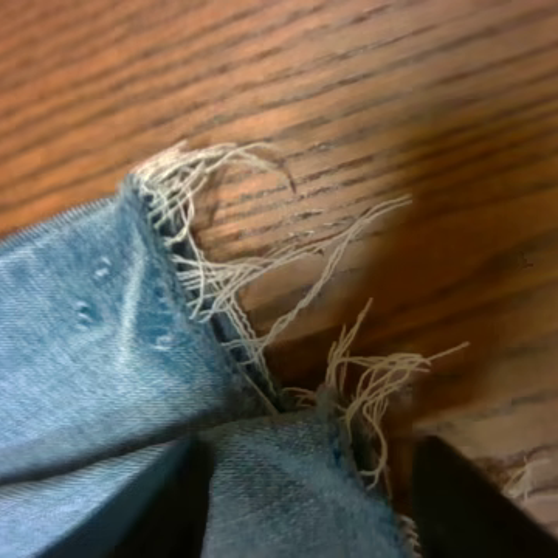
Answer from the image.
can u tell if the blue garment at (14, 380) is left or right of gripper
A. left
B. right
A
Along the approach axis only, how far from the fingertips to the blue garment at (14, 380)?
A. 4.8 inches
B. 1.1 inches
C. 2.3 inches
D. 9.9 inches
B
